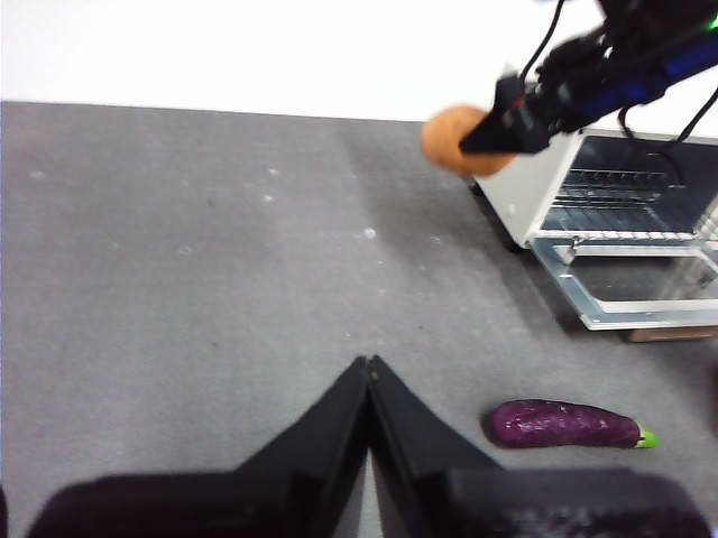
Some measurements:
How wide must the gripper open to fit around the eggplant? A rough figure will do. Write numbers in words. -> Four centimetres.
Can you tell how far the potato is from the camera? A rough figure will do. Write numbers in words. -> Forty-eight centimetres.
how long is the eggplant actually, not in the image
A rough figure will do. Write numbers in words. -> Fifteen centimetres.
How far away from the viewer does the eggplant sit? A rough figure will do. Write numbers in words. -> Forty-five centimetres.
